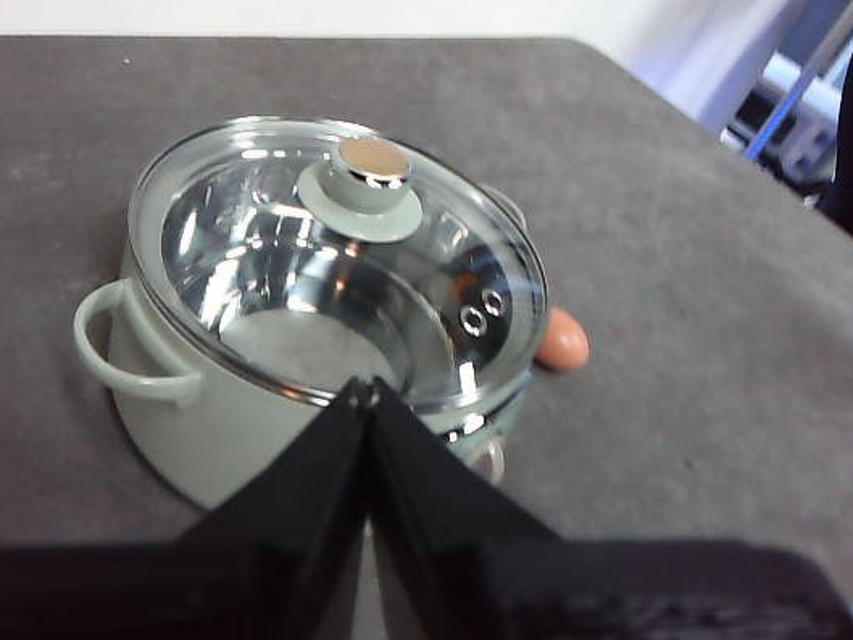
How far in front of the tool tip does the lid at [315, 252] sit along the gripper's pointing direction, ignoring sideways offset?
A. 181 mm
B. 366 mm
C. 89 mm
B. 366 mm
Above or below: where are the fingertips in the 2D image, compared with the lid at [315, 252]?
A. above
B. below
B. below
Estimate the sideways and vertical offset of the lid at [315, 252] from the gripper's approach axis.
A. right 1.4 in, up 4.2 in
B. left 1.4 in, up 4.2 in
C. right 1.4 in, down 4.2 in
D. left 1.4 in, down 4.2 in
D. left 1.4 in, down 4.2 in
